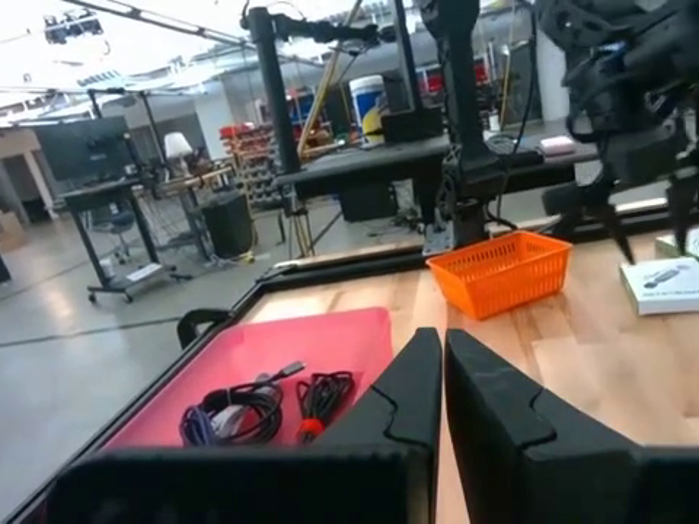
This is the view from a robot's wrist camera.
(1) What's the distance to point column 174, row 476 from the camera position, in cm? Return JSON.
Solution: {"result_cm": 3.6}
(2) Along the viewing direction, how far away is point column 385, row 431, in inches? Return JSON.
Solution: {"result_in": 2.4}
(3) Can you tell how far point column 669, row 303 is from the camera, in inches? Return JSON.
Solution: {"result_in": 15.9}
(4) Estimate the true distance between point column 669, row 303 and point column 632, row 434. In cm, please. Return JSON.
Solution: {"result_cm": 17.9}
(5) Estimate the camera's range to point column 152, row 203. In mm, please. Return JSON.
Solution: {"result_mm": 3896}
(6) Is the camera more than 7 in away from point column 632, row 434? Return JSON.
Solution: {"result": true}
